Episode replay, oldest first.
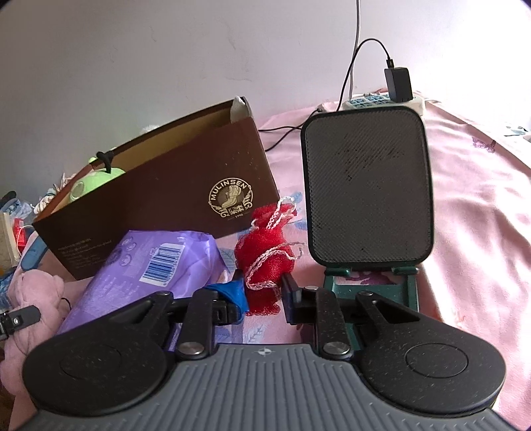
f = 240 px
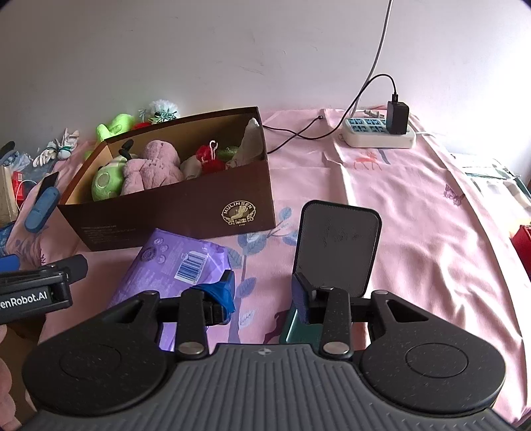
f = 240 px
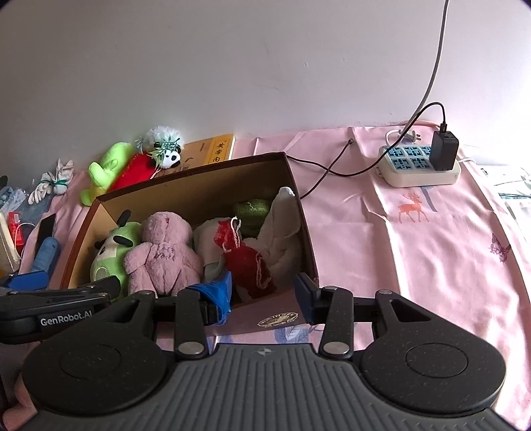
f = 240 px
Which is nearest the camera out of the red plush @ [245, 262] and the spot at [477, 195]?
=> the red plush @ [245, 262]
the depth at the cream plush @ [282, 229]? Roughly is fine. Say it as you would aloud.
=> twenty-nine centimetres
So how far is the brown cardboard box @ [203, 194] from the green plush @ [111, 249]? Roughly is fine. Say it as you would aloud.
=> sixteen centimetres
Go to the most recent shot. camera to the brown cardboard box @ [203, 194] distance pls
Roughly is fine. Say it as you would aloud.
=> thirty-seven centimetres
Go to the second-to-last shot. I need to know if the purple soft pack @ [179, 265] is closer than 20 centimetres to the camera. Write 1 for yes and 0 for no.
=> 0
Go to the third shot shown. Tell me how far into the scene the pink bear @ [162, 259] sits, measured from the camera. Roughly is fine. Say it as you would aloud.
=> twenty-five centimetres
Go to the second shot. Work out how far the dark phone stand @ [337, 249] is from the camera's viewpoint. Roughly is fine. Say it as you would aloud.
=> twenty centimetres
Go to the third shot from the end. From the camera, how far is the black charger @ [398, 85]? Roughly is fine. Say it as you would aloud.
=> thirty-six centimetres
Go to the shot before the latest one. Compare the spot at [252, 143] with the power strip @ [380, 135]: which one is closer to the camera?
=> the spot at [252, 143]
